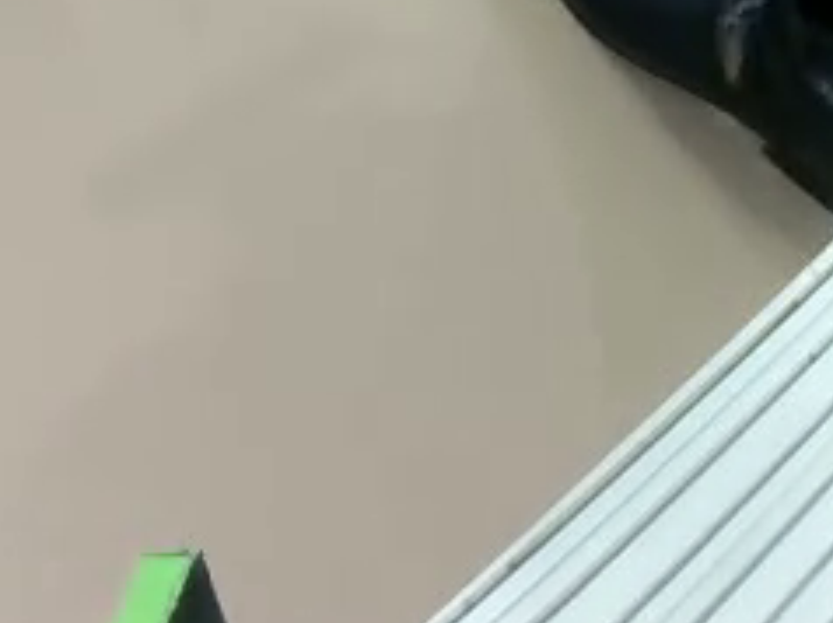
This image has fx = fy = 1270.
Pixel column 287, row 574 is 0.0cm above the tabletop.
